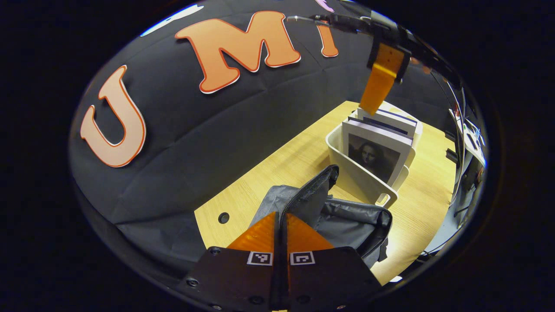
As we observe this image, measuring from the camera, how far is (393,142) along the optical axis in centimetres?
19.6

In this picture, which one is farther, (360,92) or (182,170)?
(360,92)

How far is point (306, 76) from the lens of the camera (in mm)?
476

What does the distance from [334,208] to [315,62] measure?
0.642 meters

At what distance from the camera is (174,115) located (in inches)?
11.10

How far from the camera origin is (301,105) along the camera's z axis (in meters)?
0.568

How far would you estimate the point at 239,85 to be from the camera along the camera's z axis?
0.348 m

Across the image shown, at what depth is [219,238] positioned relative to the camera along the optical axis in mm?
416

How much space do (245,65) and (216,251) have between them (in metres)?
0.453

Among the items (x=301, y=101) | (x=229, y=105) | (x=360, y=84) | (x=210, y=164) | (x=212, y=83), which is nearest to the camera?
(x=212, y=83)

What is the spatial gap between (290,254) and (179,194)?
1.791 ft

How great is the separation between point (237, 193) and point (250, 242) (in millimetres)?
491

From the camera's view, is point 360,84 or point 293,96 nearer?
point 293,96

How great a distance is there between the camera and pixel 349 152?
13.36 inches

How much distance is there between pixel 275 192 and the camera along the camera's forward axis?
44.7 centimetres

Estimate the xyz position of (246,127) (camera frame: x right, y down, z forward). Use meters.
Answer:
(-0.105, -0.125, 0.464)

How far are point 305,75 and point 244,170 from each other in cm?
52.9

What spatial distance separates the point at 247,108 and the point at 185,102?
201 millimetres

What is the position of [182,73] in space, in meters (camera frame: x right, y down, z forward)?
(-0.238, -0.245, 0.221)

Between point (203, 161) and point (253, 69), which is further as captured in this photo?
point (203, 161)

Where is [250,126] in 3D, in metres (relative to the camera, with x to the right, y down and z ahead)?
(-0.093, -0.129, 0.474)

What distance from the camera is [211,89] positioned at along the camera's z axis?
0.998ft

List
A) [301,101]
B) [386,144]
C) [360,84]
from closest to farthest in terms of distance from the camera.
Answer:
[386,144], [301,101], [360,84]
